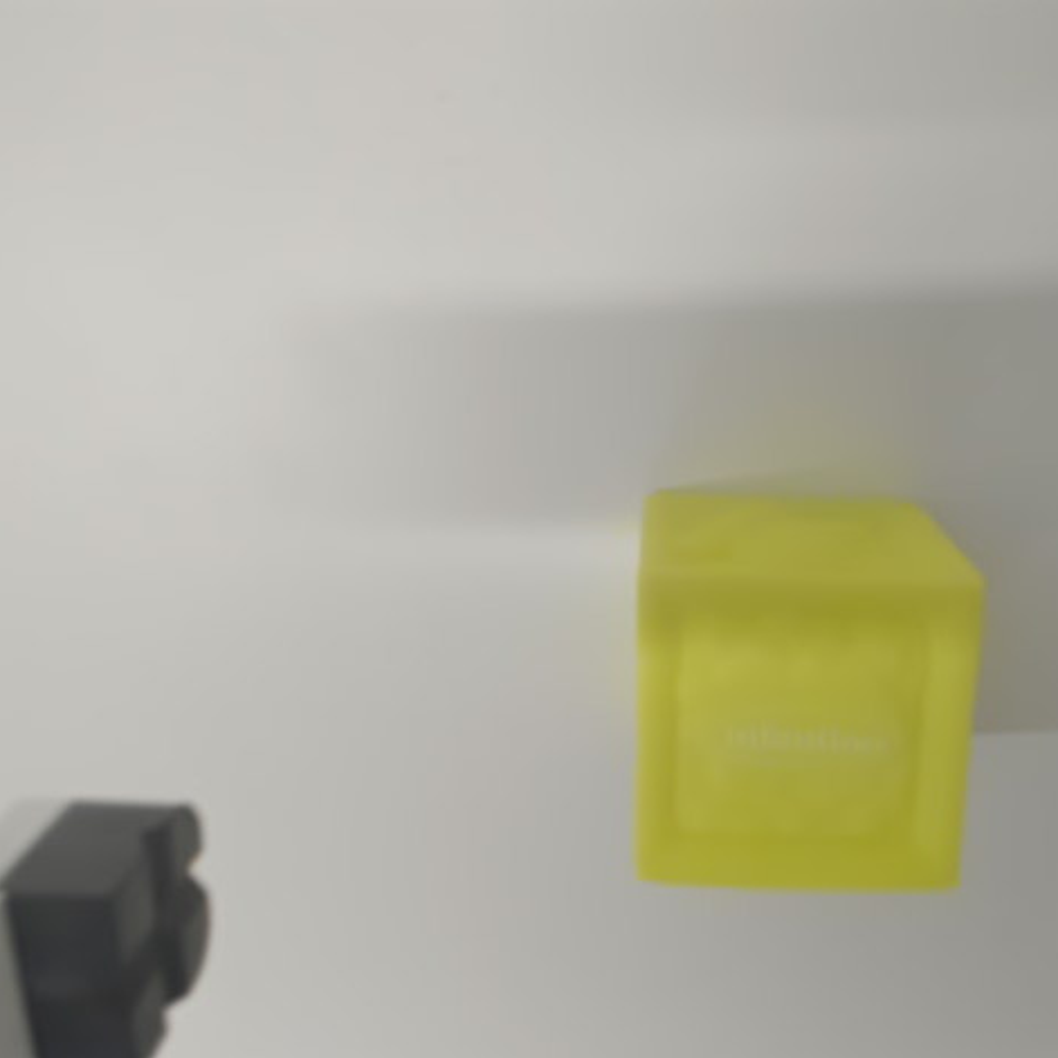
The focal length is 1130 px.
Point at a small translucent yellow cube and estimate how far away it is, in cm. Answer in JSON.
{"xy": [809, 627], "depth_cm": 17.8}
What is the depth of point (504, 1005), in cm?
25.6
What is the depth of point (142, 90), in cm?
20.3
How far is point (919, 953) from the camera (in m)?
0.251
